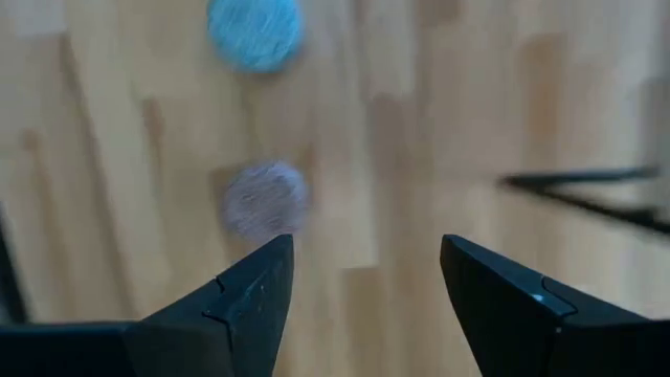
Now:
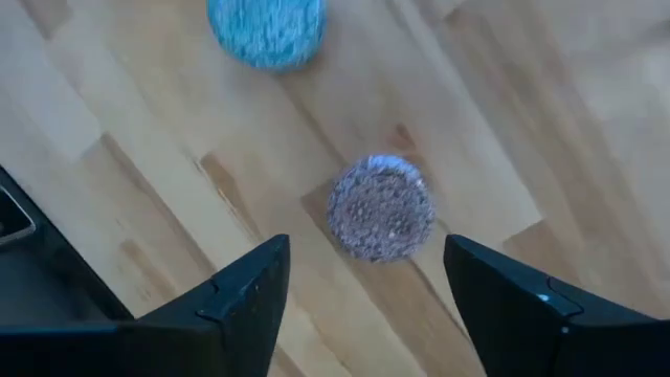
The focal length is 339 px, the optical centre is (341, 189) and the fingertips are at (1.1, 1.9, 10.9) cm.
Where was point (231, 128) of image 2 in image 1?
[182, 90]
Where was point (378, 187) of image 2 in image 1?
[271, 185]
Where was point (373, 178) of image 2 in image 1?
[271, 176]
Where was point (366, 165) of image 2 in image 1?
[272, 166]
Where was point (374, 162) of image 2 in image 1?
[278, 166]
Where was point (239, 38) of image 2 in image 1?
[224, 28]
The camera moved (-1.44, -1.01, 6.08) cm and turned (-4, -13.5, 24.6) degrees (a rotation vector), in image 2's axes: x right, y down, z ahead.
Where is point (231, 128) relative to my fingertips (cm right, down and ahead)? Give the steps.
Match in image 1: (182, 90)
Lens distortion: small
Corrected for the turn = (182, 90) rotated by (4, 13.5, -24.6) degrees = (239, 129)
Parallax in x = 239 - 231 = 8 px, too small to triangulate
Depth ≈ 23.2 cm
Right of the camera = (x - centre x) · depth / focal length = (231 - 341) · 23.2 / 339 = -7.5 cm
Down from the camera = (y - centre y) · depth / focal length = (128 - 189) · 23.2 / 339 = -4.2 cm
From the fingertips = (right, down, depth) - fingertips = (-7.5, -4.2, 23.2) - (1.1, 1.9, 10.9) = (-8.6, -6.1, 12.3) cm
Would closing now pinch that exact spot? no
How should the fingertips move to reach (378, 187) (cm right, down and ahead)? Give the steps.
Match in image 1: (271, 185)
Lens distortion: small
Corrected for the turn = (271, 185) rotated by (4, 13.5, -24.6) degrees = (349, 174)
Parallax in x = 349 - 378 = -29 px
Pixels from centre = 349 - 341 = 8 px
Depth = (focal length · move right - pixels from centre · move ahead) / parallax = (339 · (-1.44) - 8 · 6.08) / (-29) = (-488.16 - 48.64) / (-29) = -536.8 / (-29) = 18.5 cm
Right of the camera = (x - centre x) · depth / focal length = (378 - 341) · 18.5 / 339 = 2.0 cm
Down from the camera = (y - centre y) · depth / focal length = (187 - 189) · 18.5 / 339 = -0.1 cm
From the fingertips = (right, down, depth) - fingertips = (2.0, -0.1, 18.5) - (1.1, 1.9, 10.9) = (0.9, -2.0, 7.6) cm
Would closing now pinch that exact spot? no
